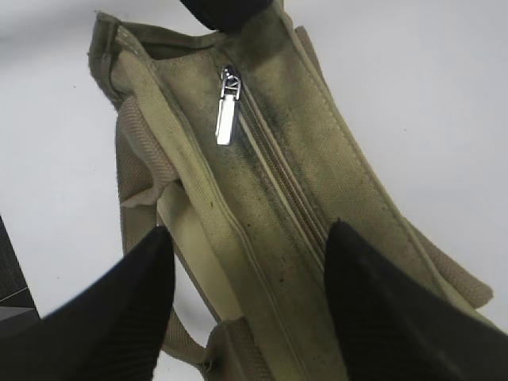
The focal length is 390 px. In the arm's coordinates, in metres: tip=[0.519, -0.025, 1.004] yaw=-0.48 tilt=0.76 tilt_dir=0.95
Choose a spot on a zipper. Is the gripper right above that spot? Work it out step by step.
Zipper: pixel (277, 175)
Spot straight below the gripper: (232, 272)
Error right in the picture ≈ 0.021 m
Error up in the picture ≈ 0.045 m
Picture right, in the arm's axes = (cos(yaw), sin(yaw)) = (cos(-0.48), sin(-0.48)) = (0.887, -0.462)
Picture up, in the arm's axes = (-sin(yaw), cos(yaw)) = (0.462, 0.887)
Move = error right × picture right + error up × picture up = 0.021 × (0.887, -0.462) + 0.045 × (0.462, 0.887) = (0.039, 0.030) m
Target = tip + move = (0.519, -0.025) + (0.039, 0.030) = (0.558, 0.005) m
Length of the move = √(0.039² + 0.030²) = 0.049 m
Lined up (within 0.02 m)? 0.049 ≥ 0.02, so no
